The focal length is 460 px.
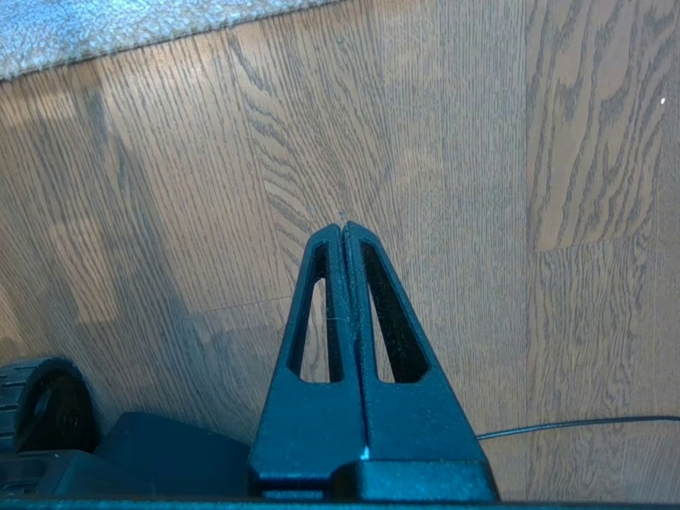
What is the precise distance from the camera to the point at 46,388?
1.457ft

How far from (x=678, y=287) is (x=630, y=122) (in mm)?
201

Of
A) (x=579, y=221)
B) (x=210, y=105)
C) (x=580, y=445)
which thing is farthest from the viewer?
(x=580, y=445)

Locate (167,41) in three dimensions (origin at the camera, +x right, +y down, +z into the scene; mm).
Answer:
(-149, -184, 383)

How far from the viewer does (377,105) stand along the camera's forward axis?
41.5cm

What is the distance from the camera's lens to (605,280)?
502mm

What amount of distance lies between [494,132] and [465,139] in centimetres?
2.7

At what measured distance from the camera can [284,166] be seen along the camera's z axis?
0.434 meters

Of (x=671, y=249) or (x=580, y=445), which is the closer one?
(x=671, y=249)

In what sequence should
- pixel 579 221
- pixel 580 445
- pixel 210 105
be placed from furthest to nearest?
pixel 580 445 → pixel 579 221 → pixel 210 105

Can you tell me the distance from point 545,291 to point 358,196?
0.747 ft

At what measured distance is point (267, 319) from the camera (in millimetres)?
502

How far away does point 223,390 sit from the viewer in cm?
53.9

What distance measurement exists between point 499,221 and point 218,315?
0.311 metres

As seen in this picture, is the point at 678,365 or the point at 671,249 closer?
the point at 671,249

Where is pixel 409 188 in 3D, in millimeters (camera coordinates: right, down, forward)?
(67, -64, 448)

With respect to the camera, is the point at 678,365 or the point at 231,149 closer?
the point at 231,149

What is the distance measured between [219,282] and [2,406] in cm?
23.5

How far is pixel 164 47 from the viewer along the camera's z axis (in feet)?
1.263

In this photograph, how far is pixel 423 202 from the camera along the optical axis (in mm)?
454

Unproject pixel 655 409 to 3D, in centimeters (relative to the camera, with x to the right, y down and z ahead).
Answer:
(38.5, 18.9, 58.4)

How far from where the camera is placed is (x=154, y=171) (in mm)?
428

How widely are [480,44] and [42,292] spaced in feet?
1.651
